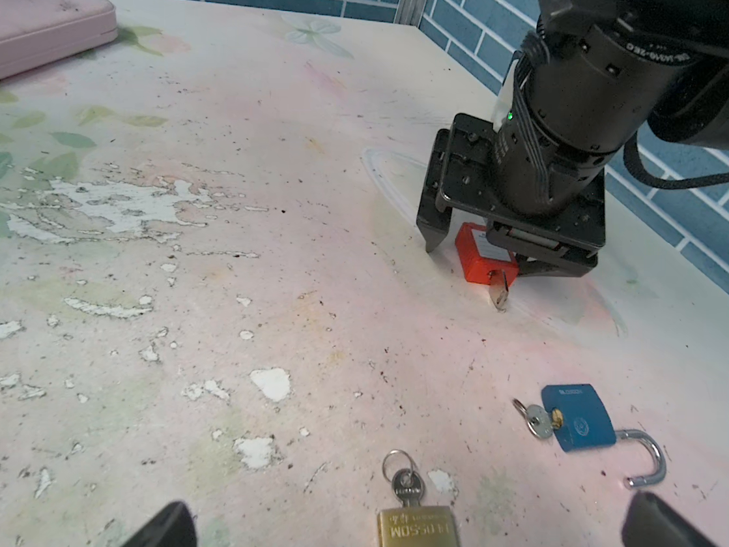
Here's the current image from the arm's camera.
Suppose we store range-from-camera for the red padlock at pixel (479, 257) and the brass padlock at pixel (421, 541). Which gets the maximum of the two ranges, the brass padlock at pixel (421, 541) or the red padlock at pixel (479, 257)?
the red padlock
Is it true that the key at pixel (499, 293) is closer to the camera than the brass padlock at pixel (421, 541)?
no
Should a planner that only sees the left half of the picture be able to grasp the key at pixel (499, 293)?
no
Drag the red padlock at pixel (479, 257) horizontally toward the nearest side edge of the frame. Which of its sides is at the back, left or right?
left
